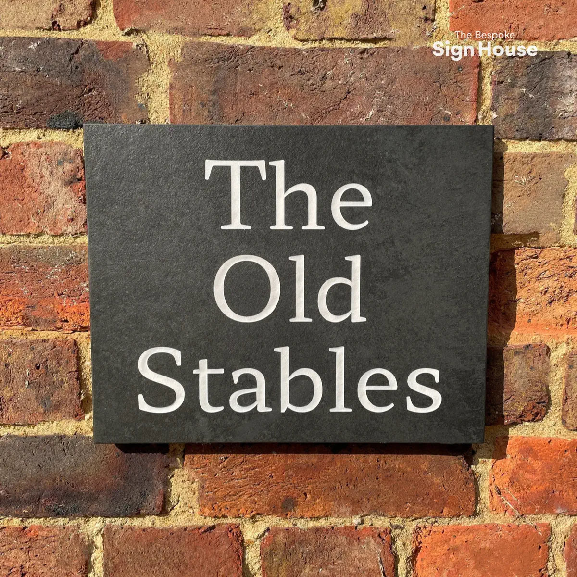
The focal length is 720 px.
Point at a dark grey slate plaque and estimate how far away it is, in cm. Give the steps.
Pixel: (231, 294)
Edge pixels: (90, 283), (485, 283)
Size in pixels = 485 - 90 = 395 px
True size ≈ 28.4 cm
Distance = focal length · true size / size in pixels = 720 · 28.4 / 395 = 51.8 cm
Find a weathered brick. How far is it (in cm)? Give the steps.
Pixel: (322, 86)
Edge pixels: (172, 84), (476, 89)
Size in pixels = √((476 - 172)² + (89 - 84)²) = 304 px
True size ≈ 22.0 cm
Distance = focal length · true size / size in pixels = 720 · 22.0 / 304 = 52.1 cm
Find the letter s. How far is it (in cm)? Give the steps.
Pixel: (160, 380)
Edge pixels: (156, 346), (164, 412)
Size in pixels = √((164 - 156)² + (412 - 346)²) = 66 px
True size ≈ 4.8 cm
Distance = focal length · true size / size in pixels = 720 · 4.8 / 66 = 52.4 cm
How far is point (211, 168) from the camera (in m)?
0.511
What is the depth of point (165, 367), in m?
0.521
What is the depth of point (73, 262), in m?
0.527
